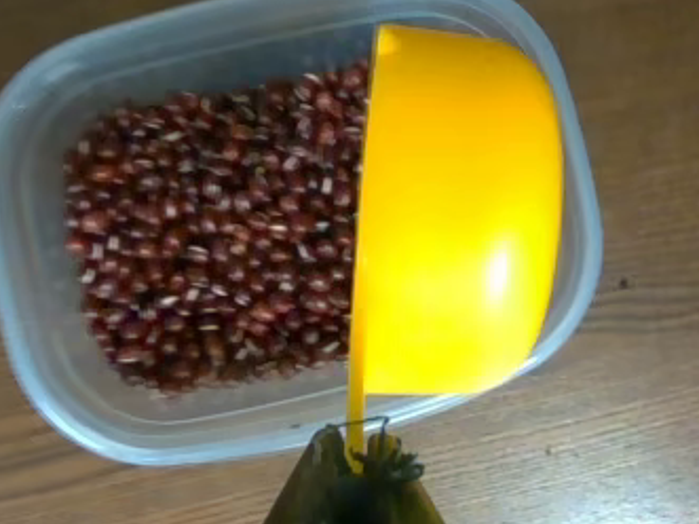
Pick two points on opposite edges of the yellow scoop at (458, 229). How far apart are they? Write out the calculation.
Actual span ≈ 5.3 cm
Edge pixels: (447, 391), (472, 37)
Span in pixels = √((472 - 447)² + (391 - 37)²) = 355 px
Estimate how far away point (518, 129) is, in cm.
9.8
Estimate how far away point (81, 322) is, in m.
0.197
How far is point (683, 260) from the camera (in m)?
0.270
